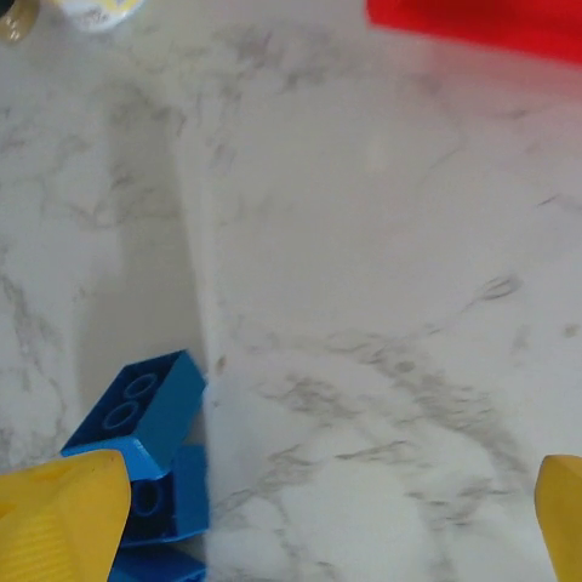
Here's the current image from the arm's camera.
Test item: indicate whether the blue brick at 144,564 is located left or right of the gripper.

left

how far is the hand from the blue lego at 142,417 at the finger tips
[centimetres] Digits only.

9.3

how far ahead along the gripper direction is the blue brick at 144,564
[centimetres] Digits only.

4.2

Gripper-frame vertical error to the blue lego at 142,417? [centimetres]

down: 3.3

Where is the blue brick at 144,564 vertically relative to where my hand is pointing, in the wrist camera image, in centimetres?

down: 8.5

